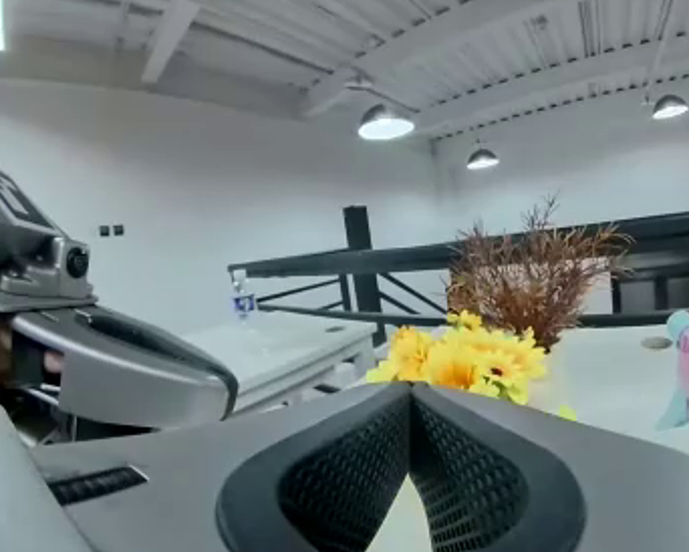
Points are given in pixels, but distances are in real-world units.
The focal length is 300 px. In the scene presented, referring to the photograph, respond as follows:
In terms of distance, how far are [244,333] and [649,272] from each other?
438.9 centimetres

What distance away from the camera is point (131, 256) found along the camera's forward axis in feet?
8.094

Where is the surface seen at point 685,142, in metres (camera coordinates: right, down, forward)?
(4.846, -1.772, 2.373)

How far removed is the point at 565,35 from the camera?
1963mm

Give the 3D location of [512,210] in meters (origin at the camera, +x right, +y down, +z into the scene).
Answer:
(2.773, -1.043, 4.447)

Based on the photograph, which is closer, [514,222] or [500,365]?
[500,365]

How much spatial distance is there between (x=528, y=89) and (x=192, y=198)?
4044 millimetres

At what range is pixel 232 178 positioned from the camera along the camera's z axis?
298.7 cm

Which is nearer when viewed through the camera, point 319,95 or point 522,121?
point 319,95

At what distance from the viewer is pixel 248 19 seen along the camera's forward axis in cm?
195.0

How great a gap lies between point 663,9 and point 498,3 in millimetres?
1890

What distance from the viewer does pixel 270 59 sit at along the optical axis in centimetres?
258.9

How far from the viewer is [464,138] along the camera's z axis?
4.612 meters

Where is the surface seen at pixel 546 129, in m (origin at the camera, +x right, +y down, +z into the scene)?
(3.192, -2.303, 3.786)

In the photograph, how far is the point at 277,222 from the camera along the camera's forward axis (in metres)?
3.334

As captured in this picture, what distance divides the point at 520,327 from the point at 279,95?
12.129 ft

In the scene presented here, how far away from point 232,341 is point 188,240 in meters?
2.111

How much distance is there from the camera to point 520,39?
2138 mm

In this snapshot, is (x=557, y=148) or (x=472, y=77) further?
(x=557, y=148)

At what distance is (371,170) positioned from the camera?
4186mm

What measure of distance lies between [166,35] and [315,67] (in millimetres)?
1536
